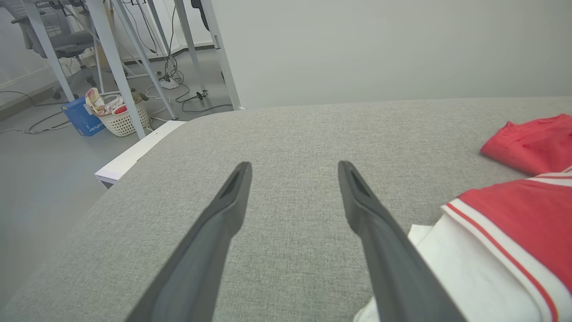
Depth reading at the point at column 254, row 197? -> 8.9in.
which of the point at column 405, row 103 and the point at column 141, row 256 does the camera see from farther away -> The point at column 405, row 103.
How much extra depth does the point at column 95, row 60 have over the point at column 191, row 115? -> 27.1in.
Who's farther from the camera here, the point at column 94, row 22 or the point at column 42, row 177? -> The point at column 42, row 177.
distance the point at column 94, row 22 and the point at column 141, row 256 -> 37.5in.
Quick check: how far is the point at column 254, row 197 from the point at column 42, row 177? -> 56.3in.
